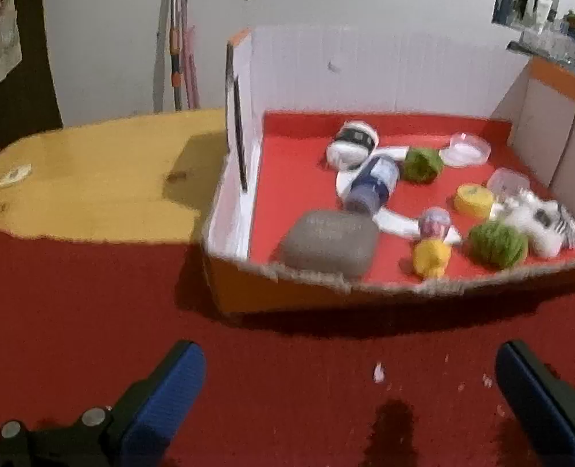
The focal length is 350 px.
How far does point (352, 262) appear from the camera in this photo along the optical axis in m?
0.17

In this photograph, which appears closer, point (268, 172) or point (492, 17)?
point (268, 172)

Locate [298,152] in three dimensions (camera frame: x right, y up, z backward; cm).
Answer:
(0.9, 7.1, -30.5)

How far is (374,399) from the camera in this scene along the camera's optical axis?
0.14 metres

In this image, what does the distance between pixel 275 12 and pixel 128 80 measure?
2.002 ft

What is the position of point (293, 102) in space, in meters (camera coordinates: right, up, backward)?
(0.003, 0.119, -0.307)

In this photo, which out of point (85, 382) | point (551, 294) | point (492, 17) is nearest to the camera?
point (85, 382)

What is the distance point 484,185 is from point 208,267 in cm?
23.6

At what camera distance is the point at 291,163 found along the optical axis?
0.29 m

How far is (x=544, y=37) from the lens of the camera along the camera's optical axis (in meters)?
0.88

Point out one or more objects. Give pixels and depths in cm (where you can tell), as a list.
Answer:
- blue bottle (372,185): 22.2 cm
- cardboard box (406,285)
- red cloth (321,417): 13.5 cm
- grey eye-shadow case (328,240): 17.9 cm
- yellow cap (473,200): 22.7 cm

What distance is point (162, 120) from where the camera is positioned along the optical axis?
1.342 feet

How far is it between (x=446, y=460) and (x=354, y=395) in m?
0.05

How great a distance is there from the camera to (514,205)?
212 mm

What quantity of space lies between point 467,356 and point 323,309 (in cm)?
7.8

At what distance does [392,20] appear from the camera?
1.03m

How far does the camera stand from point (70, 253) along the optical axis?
223 millimetres

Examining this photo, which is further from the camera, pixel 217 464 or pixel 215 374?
pixel 215 374
